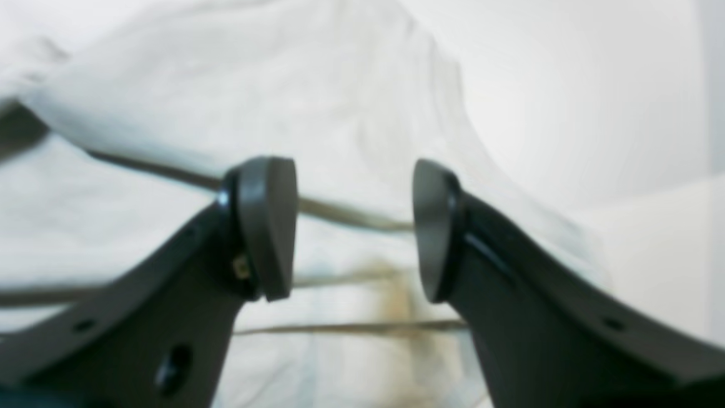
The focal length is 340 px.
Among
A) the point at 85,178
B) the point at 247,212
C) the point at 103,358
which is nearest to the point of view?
the point at 103,358

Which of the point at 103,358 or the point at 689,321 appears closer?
the point at 103,358

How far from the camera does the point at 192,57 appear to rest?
21.5 centimetres

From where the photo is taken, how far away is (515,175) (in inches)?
8.80

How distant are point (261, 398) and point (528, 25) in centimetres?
29.3

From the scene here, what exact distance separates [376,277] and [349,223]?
0.037m

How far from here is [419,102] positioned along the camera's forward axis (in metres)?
0.224

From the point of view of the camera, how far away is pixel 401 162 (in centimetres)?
21.9

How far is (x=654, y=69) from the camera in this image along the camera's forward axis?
239mm

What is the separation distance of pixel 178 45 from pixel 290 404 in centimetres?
23.1

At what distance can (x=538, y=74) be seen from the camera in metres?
0.233

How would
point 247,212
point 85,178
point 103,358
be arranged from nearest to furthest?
point 103,358 → point 247,212 → point 85,178

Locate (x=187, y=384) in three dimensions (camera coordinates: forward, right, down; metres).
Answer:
(0.071, -0.037, 0.038)

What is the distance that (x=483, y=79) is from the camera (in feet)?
0.754

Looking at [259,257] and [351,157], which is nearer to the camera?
[259,257]

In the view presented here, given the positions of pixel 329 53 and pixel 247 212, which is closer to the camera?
pixel 247 212

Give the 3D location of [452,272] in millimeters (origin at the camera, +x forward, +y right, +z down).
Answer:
(91, 24, 18)

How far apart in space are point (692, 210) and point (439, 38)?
0.665ft

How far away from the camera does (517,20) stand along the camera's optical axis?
0.236m

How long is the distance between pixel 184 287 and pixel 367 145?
16.4cm

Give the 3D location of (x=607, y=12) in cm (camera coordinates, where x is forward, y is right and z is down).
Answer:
(24.2, 17.1, -13.3)

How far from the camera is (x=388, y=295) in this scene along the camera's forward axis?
20.8 centimetres

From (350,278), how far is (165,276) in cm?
14.9
